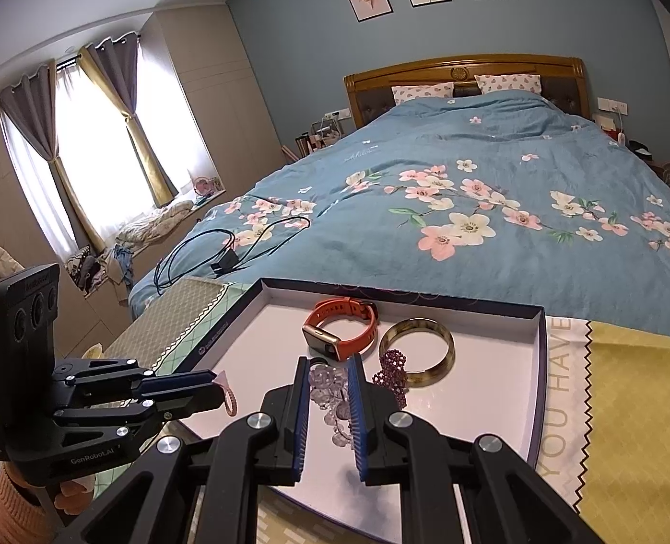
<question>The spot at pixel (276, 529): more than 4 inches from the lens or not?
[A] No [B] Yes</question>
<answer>[B] Yes</answer>
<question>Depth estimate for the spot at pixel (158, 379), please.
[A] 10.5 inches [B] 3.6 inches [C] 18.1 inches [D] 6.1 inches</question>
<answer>[D] 6.1 inches</answer>
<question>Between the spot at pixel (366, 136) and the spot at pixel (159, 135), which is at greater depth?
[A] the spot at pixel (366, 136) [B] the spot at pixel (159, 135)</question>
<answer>[B] the spot at pixel (159, 135)</answer>
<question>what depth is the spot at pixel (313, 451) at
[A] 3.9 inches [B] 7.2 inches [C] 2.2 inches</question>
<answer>[B] 7.2 inches</answer>
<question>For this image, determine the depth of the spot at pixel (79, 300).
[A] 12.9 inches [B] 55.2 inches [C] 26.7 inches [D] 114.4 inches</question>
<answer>[B] 55.2 inches</answer>
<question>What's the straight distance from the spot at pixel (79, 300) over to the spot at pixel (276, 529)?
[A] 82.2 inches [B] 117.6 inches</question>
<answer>[A] 82.2 inches</answer>
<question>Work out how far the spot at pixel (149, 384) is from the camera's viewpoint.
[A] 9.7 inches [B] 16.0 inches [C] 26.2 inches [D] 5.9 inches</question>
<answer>[D] 5.9 inches</answer>
